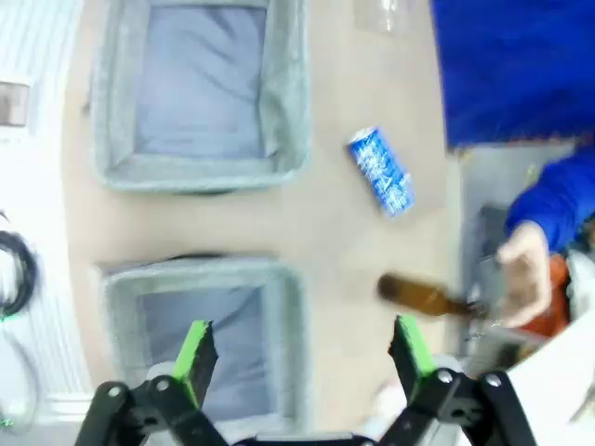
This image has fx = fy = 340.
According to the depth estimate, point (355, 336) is 50 cm from the camera.
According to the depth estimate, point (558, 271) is 129 cm from the camera.
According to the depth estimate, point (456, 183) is 170 cm from the camera.
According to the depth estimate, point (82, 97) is 33 cm from the camera.
